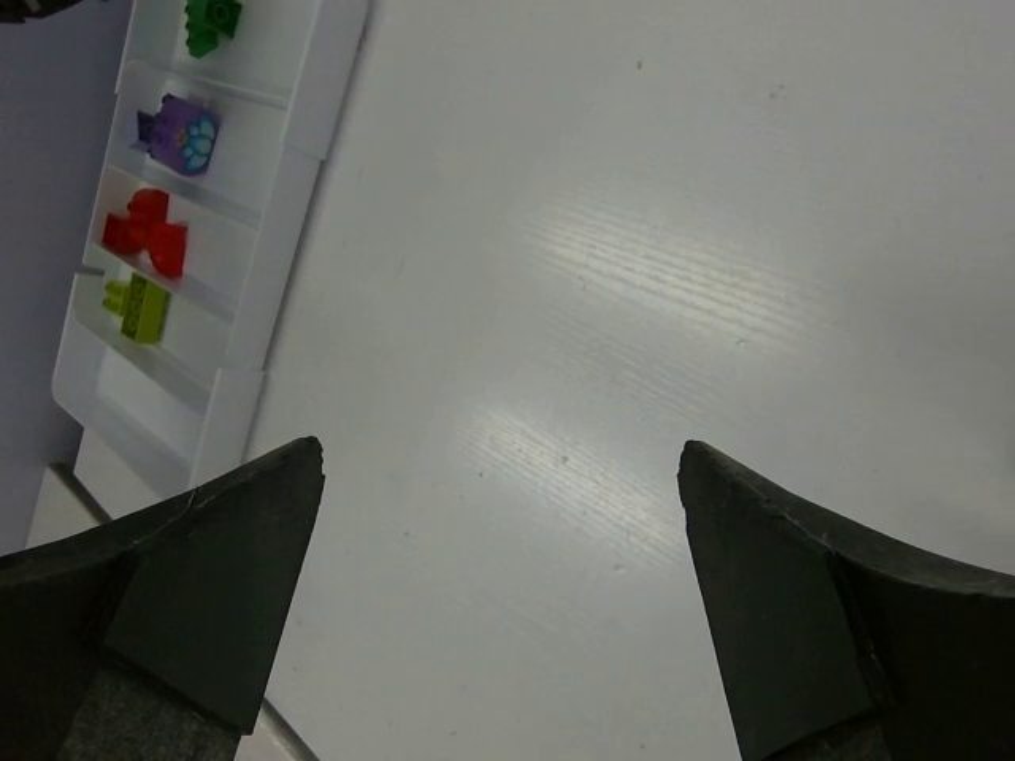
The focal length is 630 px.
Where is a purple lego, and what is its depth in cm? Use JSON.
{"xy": [178, 135], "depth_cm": 54.0}
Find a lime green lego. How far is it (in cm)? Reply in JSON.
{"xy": [138, 300], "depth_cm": 58.8}
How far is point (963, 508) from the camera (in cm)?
27.6
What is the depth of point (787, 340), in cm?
31.6
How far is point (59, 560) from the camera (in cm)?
7.7
